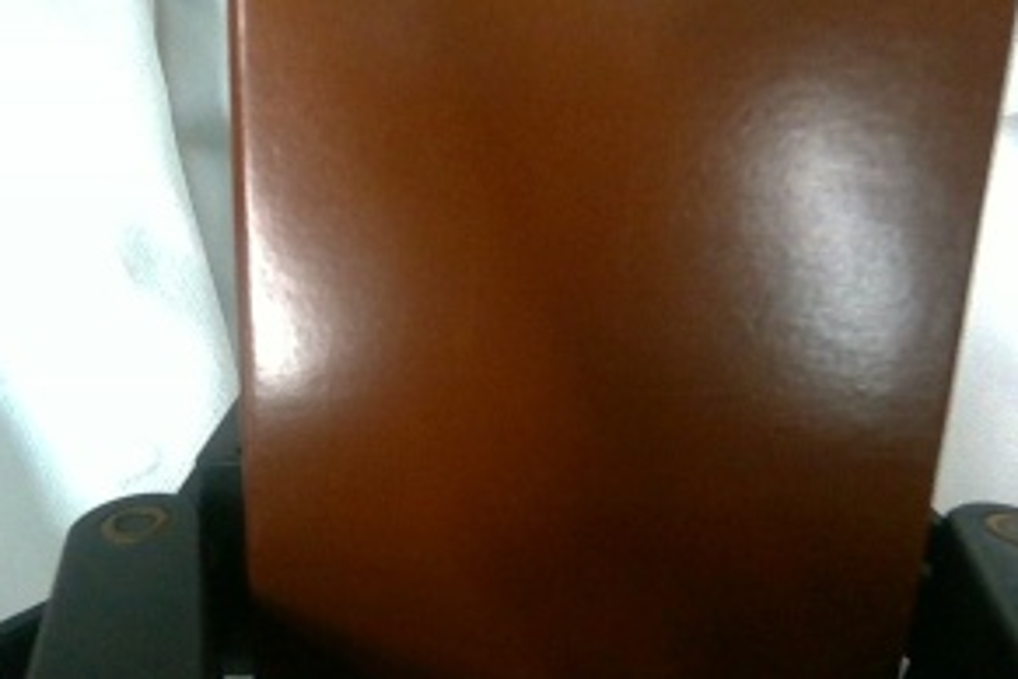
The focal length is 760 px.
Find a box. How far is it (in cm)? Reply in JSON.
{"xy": [599, 341], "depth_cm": 6.6}
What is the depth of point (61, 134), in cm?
12.8
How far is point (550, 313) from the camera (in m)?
0.065
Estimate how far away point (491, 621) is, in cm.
7.2
